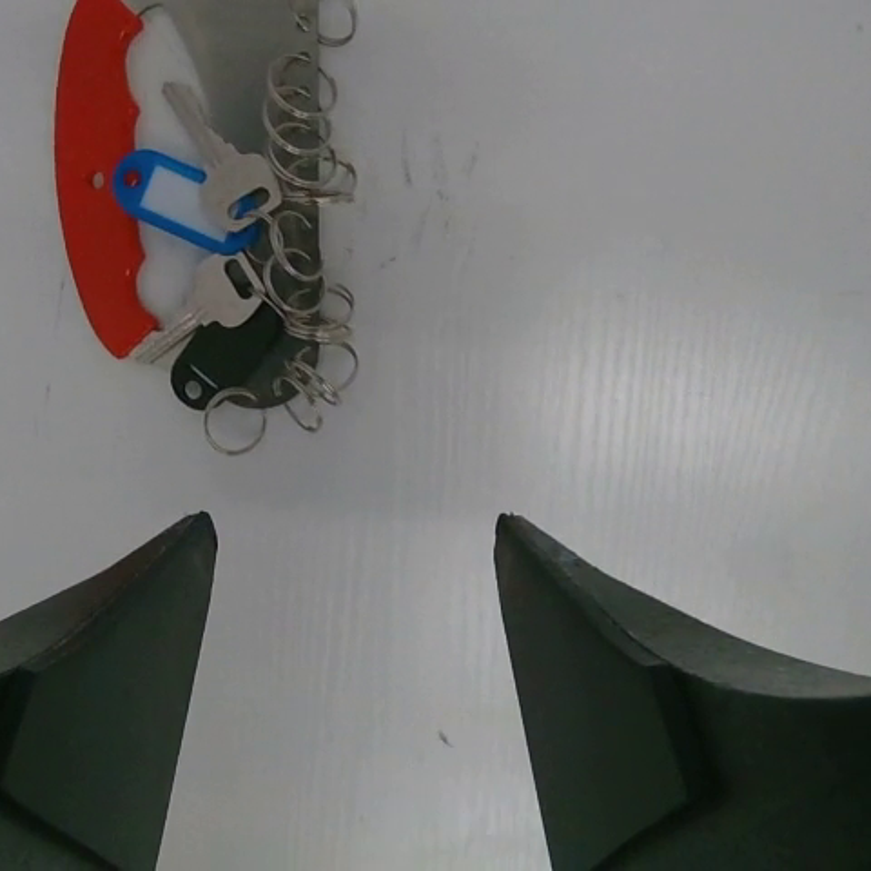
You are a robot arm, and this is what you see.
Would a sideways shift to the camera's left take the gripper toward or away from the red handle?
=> toward
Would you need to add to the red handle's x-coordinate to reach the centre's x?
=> yes
